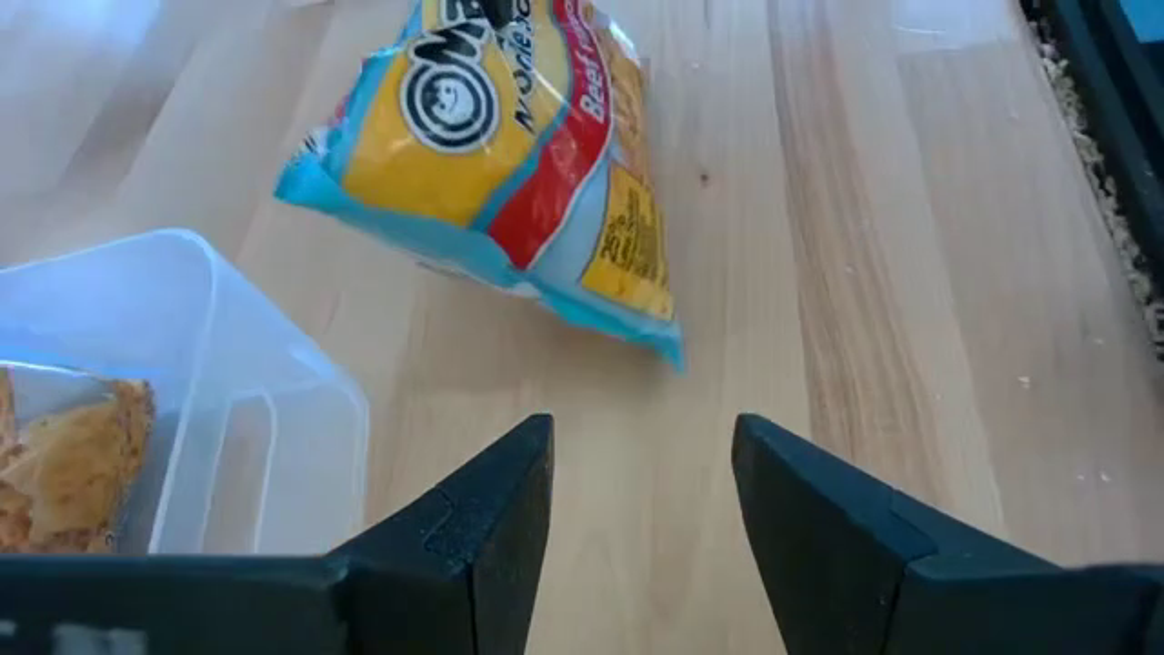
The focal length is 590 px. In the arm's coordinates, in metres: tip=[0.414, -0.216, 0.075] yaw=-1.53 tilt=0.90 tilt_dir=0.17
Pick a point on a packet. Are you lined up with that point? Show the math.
Packet: at (475, 157)
Where the gripper would land if lowered vertically: (666, 528)
Gap right in the picture ≈ -0.035 m
Gap up in the picture ≈ 0.069 m
Picture right, in the arm's axes = (cos(yaw), sin(yaw)) = (cos(-1.53), sin(-1.53)) = (0.041, -0.999)
Picture up, in the arm's axes = (-sin(yaw), cos(yaw)) = (0.999, 0.041)
Move = gap right × picture right + gap up × picture up = -0.035 × (0.041, -0.999) + 0.069 × (0.999, 0.041) = (0.067, 0.038) m
New position = tip + move = (0.414, -0.216) + (0.067, 0.038) = (0.481, -0.178) m
Distance to move = √(0.067² + 0.038²) = 0.077 m
Lined up (within 0.02 m)? 0.077 ≥ 0.02, so no
